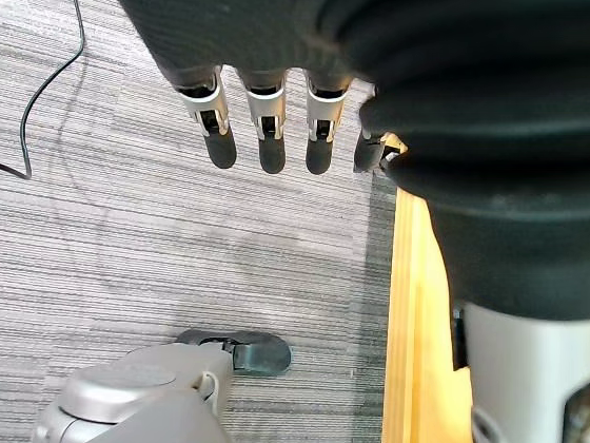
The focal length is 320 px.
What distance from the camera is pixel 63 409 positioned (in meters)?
0.195

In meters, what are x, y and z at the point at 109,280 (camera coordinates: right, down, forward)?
(-0.291, 0.091, 0.506)

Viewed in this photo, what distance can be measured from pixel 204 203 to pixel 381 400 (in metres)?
0.477

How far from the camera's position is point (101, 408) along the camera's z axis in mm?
187

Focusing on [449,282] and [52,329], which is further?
[52,329]

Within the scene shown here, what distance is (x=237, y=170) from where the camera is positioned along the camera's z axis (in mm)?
594

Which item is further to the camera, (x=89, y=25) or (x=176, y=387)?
(x=89, y=25)

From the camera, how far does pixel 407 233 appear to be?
0.436 meters

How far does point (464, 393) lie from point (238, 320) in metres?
0.341

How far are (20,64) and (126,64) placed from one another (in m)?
0.161

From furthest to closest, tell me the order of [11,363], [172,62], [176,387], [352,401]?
[352,401], [11,363], [176,387], [172,62]

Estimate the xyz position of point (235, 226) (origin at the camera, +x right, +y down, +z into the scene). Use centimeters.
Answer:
(-10.6, 0.8, 57.0)

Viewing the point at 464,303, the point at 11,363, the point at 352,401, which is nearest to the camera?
the point at 464,303

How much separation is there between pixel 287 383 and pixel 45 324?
14.85 inches

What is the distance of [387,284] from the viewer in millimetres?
624

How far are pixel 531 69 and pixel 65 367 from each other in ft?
1.996

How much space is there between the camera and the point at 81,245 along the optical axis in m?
0.507

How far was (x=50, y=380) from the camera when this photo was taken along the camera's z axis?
0.462 m

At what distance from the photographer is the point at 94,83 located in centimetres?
55.9

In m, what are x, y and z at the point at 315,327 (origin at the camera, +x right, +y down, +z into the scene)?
(0.037, 0.189, 0.568)

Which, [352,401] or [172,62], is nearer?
[172,62]

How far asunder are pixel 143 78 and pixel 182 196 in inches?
9.11

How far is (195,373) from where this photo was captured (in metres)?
0.247
